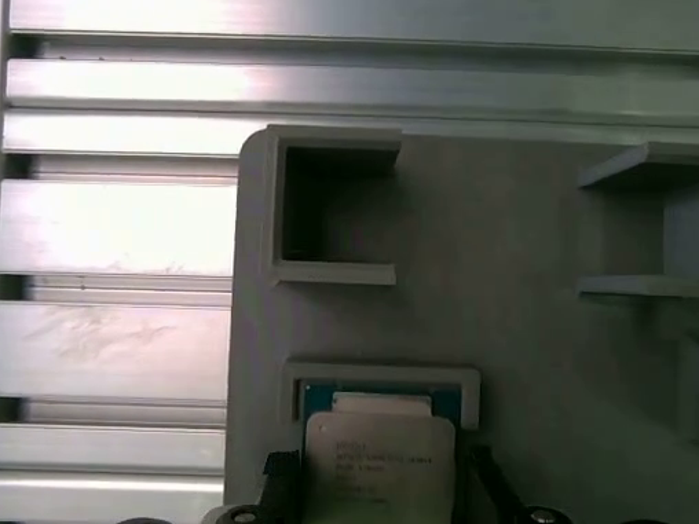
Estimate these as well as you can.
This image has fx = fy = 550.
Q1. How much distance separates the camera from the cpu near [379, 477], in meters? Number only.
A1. 0.152

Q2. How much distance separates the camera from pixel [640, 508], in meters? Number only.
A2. 0.170

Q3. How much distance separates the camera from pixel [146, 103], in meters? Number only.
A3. 0.180

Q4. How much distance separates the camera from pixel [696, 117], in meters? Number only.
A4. 0.181

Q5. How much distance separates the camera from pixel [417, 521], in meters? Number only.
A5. 0.152

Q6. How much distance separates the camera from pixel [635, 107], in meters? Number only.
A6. 0.181

